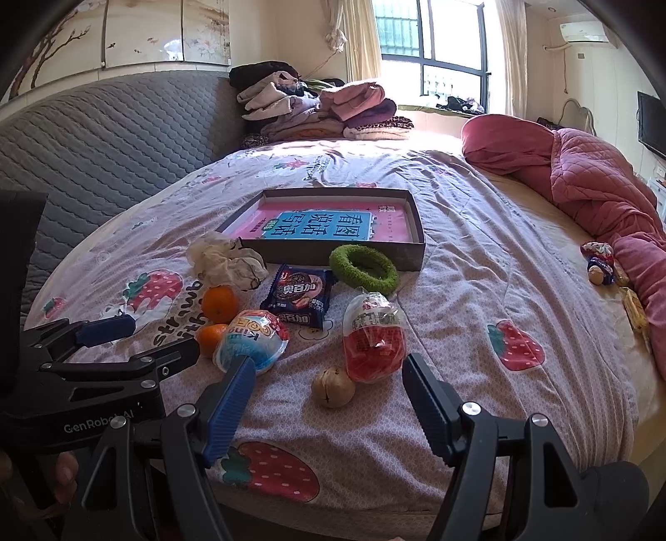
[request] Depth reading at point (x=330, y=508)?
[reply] approx. 5.1 inches
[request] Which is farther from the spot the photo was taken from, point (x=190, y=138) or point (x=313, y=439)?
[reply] point (x=190, y=138)
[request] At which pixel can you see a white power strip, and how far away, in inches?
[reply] There isn't a white power strip in this view.
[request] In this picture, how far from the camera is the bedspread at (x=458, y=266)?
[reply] approx. 11.9 inches
